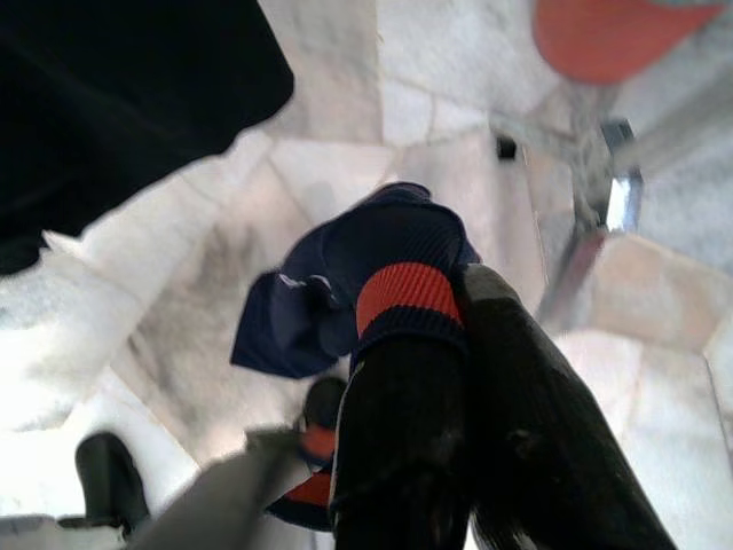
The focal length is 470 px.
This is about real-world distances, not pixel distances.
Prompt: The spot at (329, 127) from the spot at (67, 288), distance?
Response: About 442 millimetres.

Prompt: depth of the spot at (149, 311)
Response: About 654 millimetres.

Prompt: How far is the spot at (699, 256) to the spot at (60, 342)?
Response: About 905 millimetres.

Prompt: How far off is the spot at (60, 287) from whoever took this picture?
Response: About 663 millimetres.

